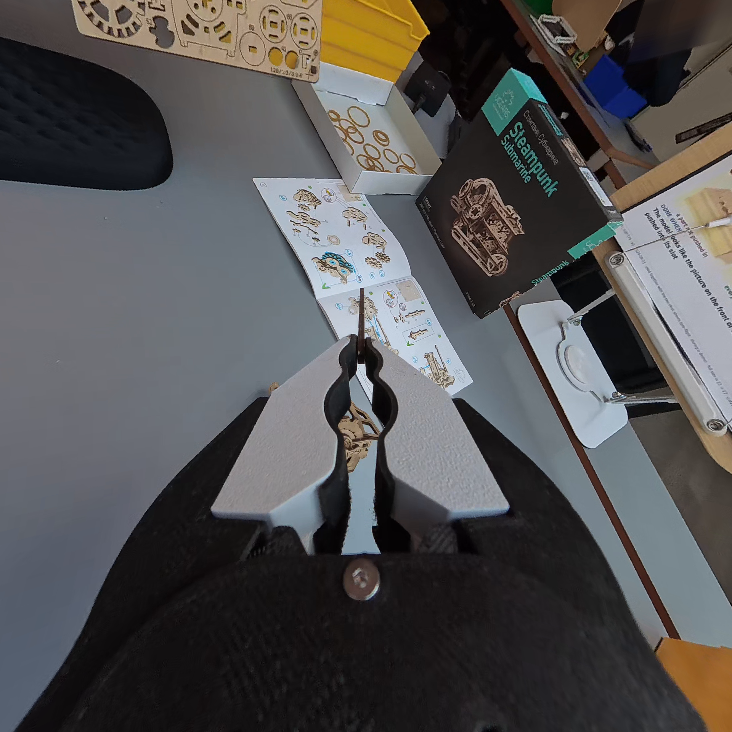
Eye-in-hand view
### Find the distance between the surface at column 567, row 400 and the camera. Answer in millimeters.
439 mm.

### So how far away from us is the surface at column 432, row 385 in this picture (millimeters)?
102 mm.

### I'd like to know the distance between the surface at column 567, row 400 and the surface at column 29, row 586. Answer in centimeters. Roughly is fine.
55 cm.

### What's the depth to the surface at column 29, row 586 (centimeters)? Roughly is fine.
16 cm.

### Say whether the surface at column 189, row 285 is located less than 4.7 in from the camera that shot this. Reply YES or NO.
NO.

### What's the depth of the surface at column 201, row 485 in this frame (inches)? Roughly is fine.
3 in.

